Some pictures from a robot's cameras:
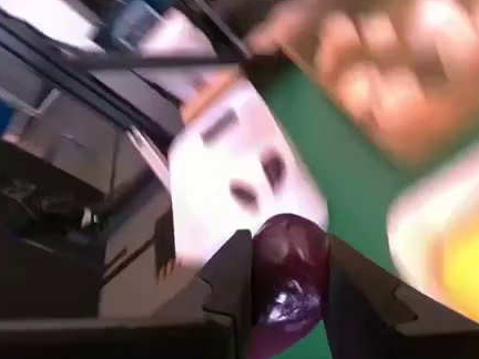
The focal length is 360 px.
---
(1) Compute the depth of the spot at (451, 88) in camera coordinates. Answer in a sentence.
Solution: The camera is separated from the spot at (451, 88) by 0.281 metres.
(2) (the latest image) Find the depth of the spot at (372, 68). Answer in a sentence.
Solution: The spot at (372, 68) appears at a camera distance of 0.402 metres.
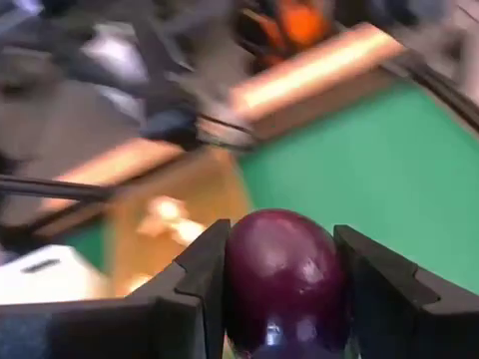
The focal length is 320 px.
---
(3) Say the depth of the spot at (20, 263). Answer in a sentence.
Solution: The spot at (20, 263) lies at roughly 0.479 metres from the camera.
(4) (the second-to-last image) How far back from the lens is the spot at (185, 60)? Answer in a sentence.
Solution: The spot at (185, 60) has a depth from the camera of 0.510 metres.
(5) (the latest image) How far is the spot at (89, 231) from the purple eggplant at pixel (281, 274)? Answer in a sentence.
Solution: The estimated distance from the purple eggplant at pixel (281, 274) to the spot at (89, 231) is 0.543 metres.
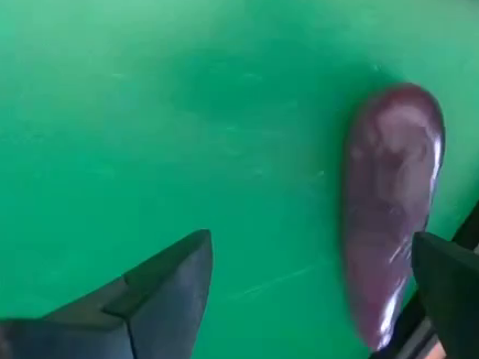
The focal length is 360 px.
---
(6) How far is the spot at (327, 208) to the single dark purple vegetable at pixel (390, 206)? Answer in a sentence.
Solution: The segment joining the spot at (327, 208) and the single dark purple vegetable at pixel (390, 206) has a length of 0.045 metres.
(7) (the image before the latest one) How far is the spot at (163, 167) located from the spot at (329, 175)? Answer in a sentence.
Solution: The distance of the spot at (163, 167) from the spot at (329, 175) is about 0.260 metres.
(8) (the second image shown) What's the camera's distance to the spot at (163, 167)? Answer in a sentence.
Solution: Judging by eye, the spot at (163, 167) is 0.525 metres from the camera.
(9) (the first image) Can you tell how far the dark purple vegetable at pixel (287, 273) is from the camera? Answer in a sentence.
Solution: Judging by eye, the dark purple vegetable at pixel (287, 273) is 0.089 metres from the camera.
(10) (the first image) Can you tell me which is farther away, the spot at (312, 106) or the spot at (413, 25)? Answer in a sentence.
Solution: Out of the spot at (312, 106) and the spot at (413, 25), the one further from the camera is the spot at (312, 106).
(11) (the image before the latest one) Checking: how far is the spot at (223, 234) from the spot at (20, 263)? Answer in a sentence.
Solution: The spot at (223, 234) and the spot at (20, 263) are 0.502 metres apart.
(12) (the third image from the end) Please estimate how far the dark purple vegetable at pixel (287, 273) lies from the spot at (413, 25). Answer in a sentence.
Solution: As the crow flies, the dark purple vegetable at pixel (287, 273) to the spot at (413, 25) is 0.330 metres.
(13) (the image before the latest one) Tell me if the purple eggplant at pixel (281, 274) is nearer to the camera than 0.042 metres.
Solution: nope
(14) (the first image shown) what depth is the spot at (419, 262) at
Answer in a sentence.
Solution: The spot at (419, 262) lies at roughly 0.212 metres from the camera.
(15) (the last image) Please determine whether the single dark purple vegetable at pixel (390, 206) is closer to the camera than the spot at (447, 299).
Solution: nope
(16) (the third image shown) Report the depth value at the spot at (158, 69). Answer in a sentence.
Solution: From where the picture was taken, the spot at (158, 69) is about 0.165 metres away.
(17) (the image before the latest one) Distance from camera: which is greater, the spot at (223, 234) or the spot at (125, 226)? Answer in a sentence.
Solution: Measured from the camera, the farther of the spot at (223, 234) and the spot at (125, 226) is the spot at (125, 226).
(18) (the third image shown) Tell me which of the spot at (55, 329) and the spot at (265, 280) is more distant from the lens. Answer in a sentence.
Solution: Between the spot at (55, 329) and the spot at (265, 280), the object deeper in the scene is the spot at (265, 280).
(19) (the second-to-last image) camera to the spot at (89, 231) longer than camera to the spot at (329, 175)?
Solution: yep
